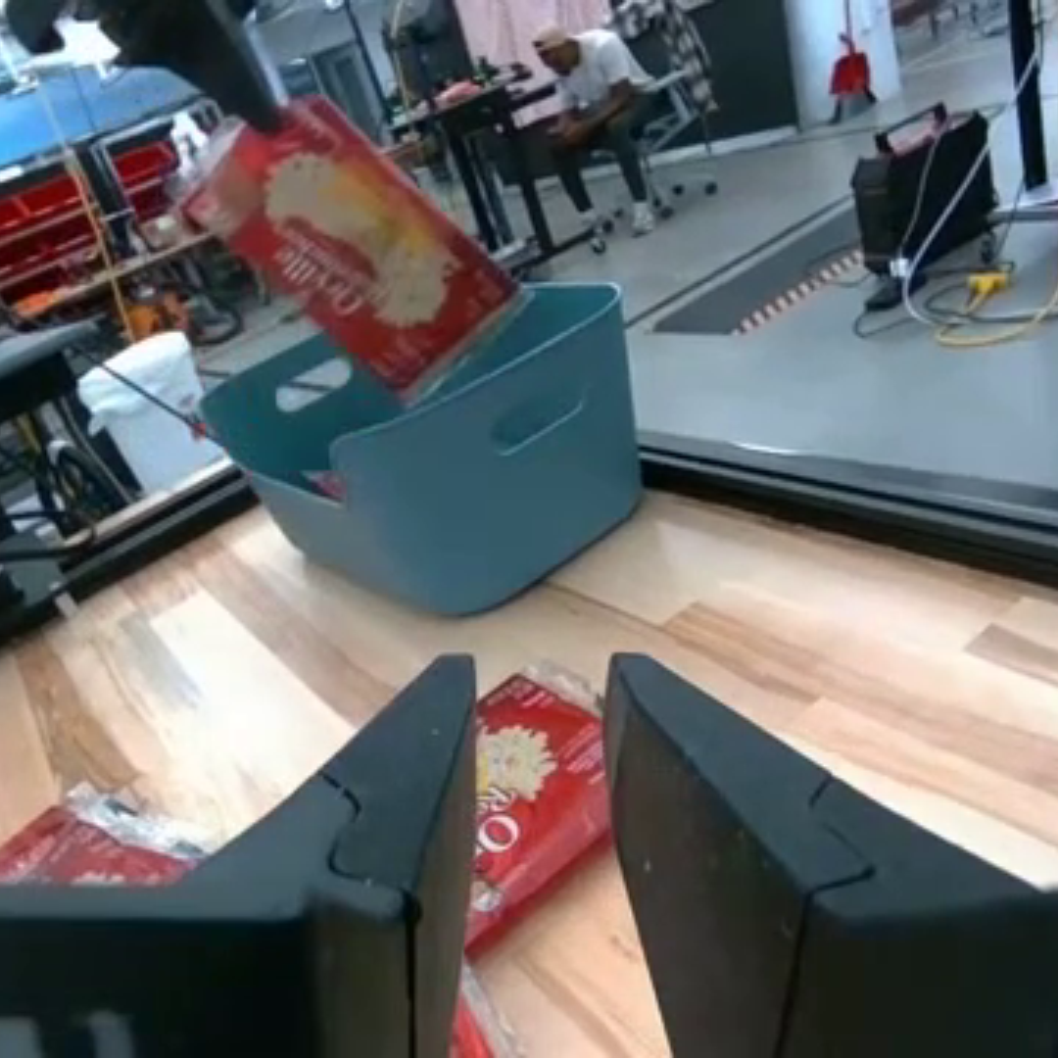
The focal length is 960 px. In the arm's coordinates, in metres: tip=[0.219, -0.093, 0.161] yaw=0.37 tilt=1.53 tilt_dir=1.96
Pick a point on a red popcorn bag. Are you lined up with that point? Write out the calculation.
Red popcorn bag: pixel (312, 207)
Spot straight below the gripper: below the picture
Gap right in the picture ≈ -0.068 m
Gap up in the picture ≈ 0.418 m
Picture right, in the arm's axes = (cos(yaw), sin(yaw)) = (cos(0.37), sin(0.37)) = (0.932, 0.362)
Picture up, in the arm's axes = (-sin(yaw), cos(yaw)) = (-0.362, 0.932)
Move = gap right × picture right + gap up × picture up = -0.068 × (0.932, 0.362) + 0.418 × (-0.362, 0.932) = (-0.215, 0.365) m
Target = tip + move = (0.219, -0.093) + (-0.215, 0.365) = (0.004, 0.272) m
Distance to move = √((-0.215)² + 0.365²) = 0.424 m
Lined up (within 0.02 m)? 0.424 ≥ 0.02, so no
